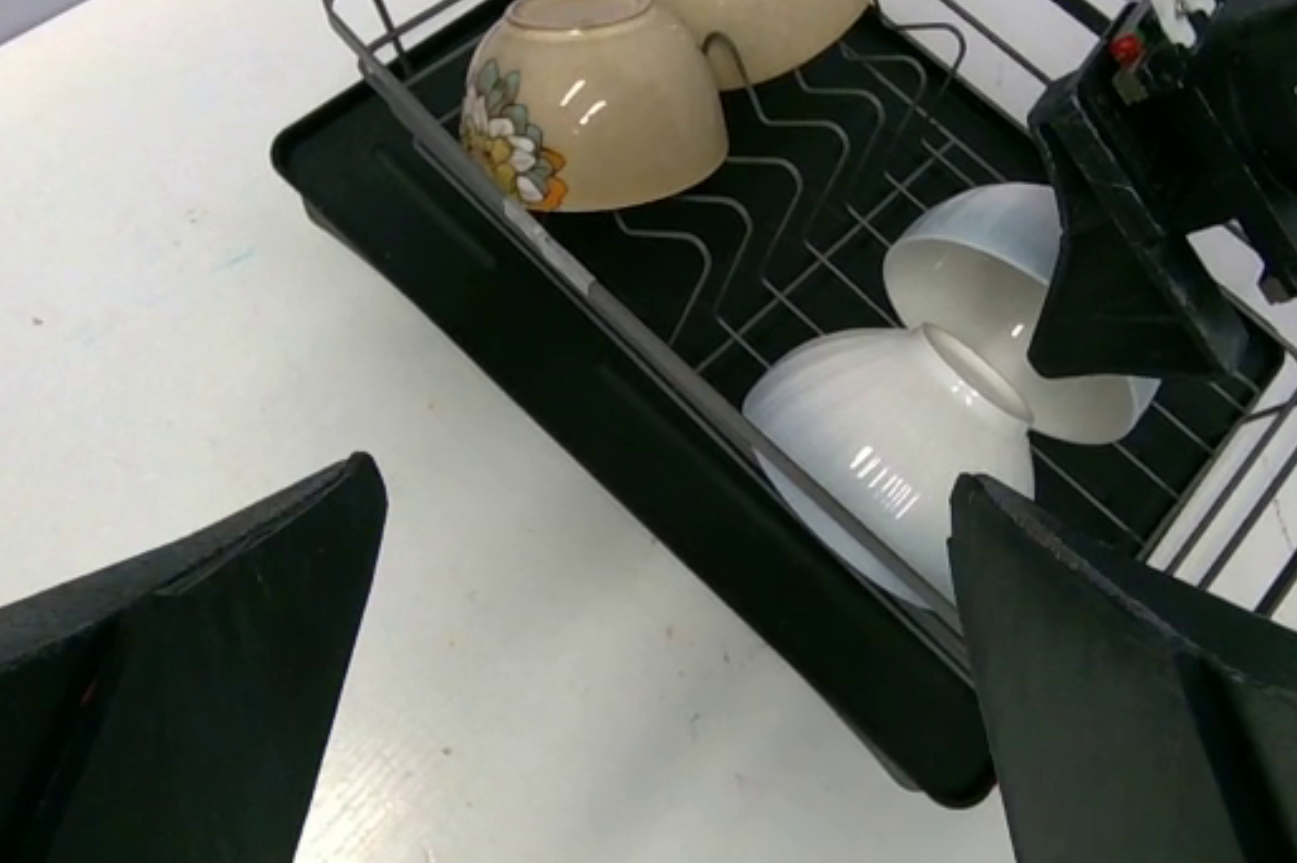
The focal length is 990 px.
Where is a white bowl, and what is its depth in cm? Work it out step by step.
Location: (972, 266)
Opposite edges: (946, 201), (1079, 442)
Span in pixels = √((1079 − 946)² + (442 − 201)²) = 275 px
Real span ≈ 10.0 cm
Distance = focal length × real span ÷ span in pixels = 990 × 10.0 ÷ 275 = 36.0 cm
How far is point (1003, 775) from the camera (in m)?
0.122
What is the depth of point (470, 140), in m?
0.394
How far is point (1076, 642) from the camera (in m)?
0.098
